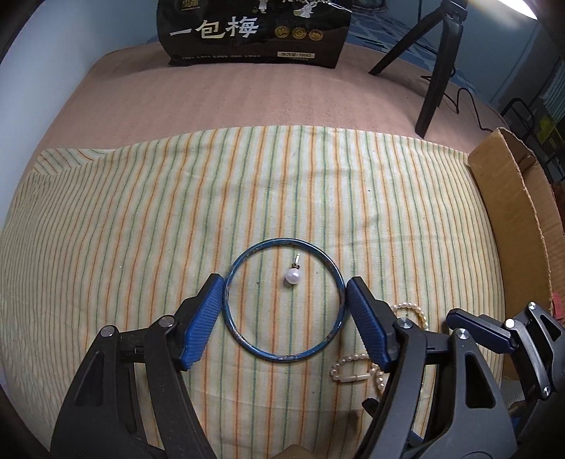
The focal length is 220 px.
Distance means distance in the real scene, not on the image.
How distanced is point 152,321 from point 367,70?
0.376 meters

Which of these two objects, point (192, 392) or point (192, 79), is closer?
point (192, 392)

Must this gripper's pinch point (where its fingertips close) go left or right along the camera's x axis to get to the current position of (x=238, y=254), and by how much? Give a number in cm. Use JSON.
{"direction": "left", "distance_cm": 2.5}

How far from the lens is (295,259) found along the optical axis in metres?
0.125

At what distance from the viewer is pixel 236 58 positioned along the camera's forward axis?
215 millimetres

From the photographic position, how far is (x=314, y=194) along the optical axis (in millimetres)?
142

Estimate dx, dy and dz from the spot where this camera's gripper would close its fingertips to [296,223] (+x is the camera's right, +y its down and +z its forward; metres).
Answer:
(0.009, -0.035, 0.002)

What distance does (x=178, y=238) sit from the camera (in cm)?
12.2

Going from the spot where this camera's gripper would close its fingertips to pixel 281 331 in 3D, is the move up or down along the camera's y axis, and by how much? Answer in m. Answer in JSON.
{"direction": "down", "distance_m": 0.024}

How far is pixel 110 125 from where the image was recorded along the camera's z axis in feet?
0.531

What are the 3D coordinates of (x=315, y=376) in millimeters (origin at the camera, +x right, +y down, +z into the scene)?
(18, 85, 98)

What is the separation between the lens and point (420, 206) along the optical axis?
0.147 m

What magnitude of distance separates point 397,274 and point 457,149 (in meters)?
0.202

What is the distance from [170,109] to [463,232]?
294 mm

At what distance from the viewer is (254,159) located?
149 millimetres

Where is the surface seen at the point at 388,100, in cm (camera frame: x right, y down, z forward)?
(12.9, -15.0, 21.3)

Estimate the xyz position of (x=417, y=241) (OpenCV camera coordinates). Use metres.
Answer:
(0.097, 0.013, 0.135)

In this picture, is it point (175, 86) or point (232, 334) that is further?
point (175, 86)

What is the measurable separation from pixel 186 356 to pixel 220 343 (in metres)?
0.043

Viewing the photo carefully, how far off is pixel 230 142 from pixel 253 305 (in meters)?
0.115

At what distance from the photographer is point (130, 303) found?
0.337 ft

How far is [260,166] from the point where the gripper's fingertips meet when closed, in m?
0.077

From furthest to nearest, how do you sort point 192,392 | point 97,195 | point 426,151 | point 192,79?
point 192,79 → point 426,151 → point 97,195 → point 192,392

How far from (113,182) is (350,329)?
198 millimetres

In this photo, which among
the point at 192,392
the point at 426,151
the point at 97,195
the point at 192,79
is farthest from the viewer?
the point at 192,79

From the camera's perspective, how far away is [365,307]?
3.50 inches

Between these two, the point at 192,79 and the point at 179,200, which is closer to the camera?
the point at 179,200
